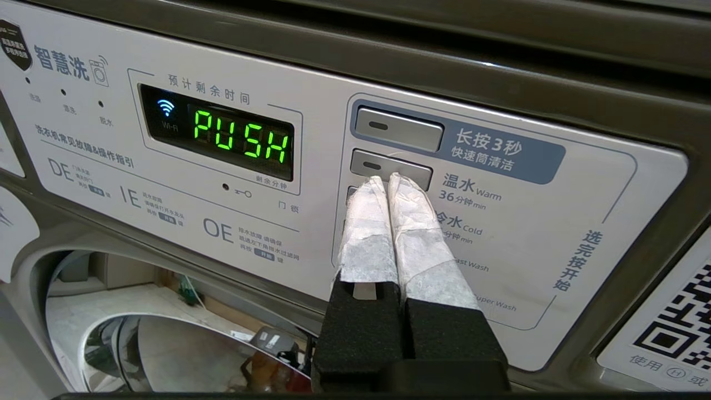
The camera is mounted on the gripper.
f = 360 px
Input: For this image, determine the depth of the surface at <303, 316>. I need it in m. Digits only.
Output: 0.20
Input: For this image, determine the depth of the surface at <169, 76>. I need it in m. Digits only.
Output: 0.15
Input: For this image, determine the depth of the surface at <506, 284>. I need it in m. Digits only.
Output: 0.14
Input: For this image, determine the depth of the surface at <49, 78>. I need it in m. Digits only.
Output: 0.17
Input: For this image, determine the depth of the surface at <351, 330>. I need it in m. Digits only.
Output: 0.07
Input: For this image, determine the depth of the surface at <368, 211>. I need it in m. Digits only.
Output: 0.11
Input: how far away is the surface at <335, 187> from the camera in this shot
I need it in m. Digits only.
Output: 0.15
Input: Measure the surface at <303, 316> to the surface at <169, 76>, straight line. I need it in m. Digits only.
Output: 0.13
